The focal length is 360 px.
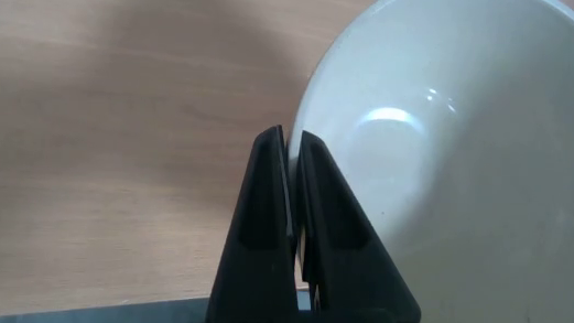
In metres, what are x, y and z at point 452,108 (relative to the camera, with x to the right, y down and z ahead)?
(0.077, -0.025, 0.175)

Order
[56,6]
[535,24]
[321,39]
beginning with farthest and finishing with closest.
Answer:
[321,39], [56,6], [535,24]

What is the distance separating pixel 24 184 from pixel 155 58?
9.8 centimetres

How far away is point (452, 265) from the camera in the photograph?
6.76 inches

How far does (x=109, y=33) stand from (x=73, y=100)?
0.05 m

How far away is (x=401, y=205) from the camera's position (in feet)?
0.58

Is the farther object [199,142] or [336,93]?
[199,142]

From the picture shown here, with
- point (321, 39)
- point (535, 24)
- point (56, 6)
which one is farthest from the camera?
point (321, 39)

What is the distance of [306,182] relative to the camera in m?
0.10

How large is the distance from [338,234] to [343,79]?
3.08 inches

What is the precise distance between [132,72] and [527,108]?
19.9cm

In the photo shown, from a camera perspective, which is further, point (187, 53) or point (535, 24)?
point (187, 53)

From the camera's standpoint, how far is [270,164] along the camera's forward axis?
9.9 cm

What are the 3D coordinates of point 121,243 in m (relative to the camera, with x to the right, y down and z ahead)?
(-0.080, 0.039, 0.169)

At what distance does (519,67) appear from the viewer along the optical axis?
6.12 inches

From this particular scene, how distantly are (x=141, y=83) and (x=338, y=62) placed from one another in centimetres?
12.2

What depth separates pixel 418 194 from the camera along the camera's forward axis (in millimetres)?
181

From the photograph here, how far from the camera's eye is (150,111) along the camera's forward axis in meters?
0.20

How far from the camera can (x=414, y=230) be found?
179mm

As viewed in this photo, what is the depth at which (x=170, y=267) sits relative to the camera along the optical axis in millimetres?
175

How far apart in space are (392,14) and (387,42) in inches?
0.53

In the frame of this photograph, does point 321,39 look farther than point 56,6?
Yes

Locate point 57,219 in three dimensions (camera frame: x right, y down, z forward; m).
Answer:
(-0.107, 0.027, 0.161)
